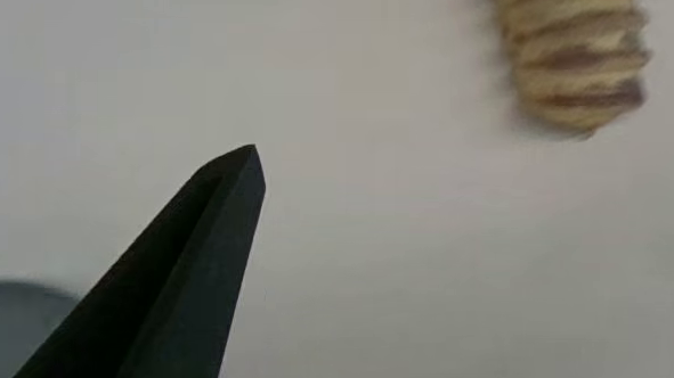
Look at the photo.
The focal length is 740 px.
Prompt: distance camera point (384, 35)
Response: about 33.8 centimetres

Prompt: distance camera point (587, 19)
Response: about 30.7 centimetres

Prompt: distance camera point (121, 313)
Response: about 9.2 centimetres

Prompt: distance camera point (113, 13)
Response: about 32.4 centimetres

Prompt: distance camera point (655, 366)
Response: about 34.1 centimetres

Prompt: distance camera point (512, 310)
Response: about 33.4 centimetres

